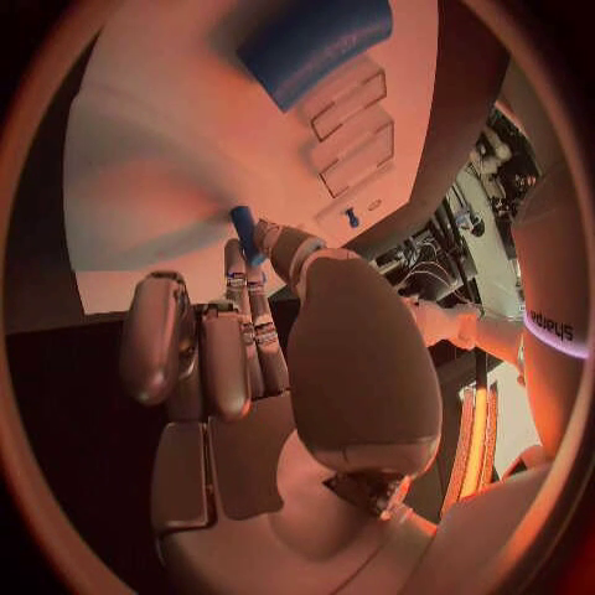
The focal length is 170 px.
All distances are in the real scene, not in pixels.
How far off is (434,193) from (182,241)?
0.50 metres

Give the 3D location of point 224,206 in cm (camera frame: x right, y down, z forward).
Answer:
(-5.6, -6.1, 12.5)

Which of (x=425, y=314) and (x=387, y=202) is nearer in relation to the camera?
(x=387, y=202)

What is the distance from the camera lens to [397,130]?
0.11 meters

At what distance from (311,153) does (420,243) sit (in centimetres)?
153.3

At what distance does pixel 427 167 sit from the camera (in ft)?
0.60

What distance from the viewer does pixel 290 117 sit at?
8.2 centimetres

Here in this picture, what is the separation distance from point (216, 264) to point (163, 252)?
0.07m

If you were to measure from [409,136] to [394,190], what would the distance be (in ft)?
0.32

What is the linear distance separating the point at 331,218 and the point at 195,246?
16.8cm

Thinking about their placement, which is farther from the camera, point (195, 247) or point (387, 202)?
point (387, 202)

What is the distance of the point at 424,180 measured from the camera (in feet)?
0.71

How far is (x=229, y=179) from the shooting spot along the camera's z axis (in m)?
0.10

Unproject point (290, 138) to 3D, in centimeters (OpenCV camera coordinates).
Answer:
(-0.2, -8.9, 9.7)

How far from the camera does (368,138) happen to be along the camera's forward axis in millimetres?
96

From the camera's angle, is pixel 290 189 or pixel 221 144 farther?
pixel 290 189

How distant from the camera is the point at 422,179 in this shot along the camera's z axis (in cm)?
21.0

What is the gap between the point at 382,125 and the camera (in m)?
0.09

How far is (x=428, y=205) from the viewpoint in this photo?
341 mm

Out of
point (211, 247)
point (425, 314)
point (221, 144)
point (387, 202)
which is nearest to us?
point (221, 144)

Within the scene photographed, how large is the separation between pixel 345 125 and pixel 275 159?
5.3 cm

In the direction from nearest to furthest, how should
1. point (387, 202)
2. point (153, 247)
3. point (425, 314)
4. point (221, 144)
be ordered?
1. point (221, 144)
2. point (153, 247)
3. point (387, 202)
4. point (425, 314)

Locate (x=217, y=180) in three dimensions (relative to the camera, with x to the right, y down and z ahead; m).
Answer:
(-0.053, -0.067, 0.101)
